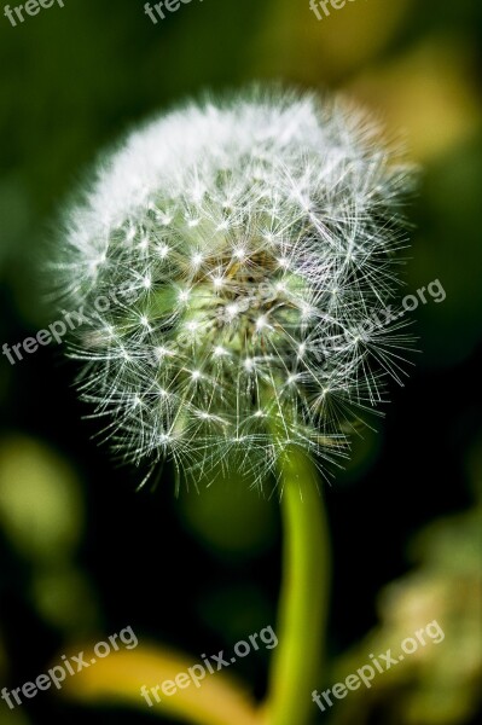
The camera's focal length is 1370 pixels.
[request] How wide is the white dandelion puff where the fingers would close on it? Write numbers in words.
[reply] four centimetres
